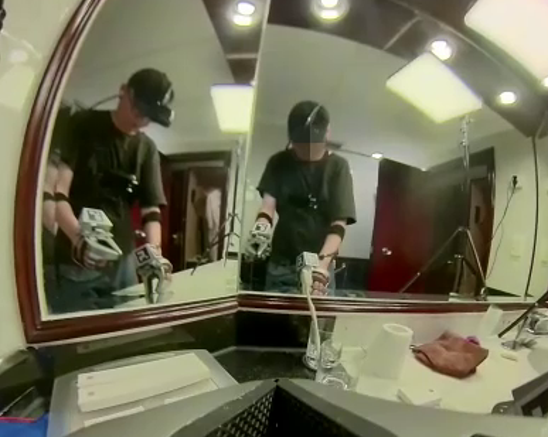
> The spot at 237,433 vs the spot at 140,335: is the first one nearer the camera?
yes
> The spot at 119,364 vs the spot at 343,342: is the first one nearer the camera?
yes
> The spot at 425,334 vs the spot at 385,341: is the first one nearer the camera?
no
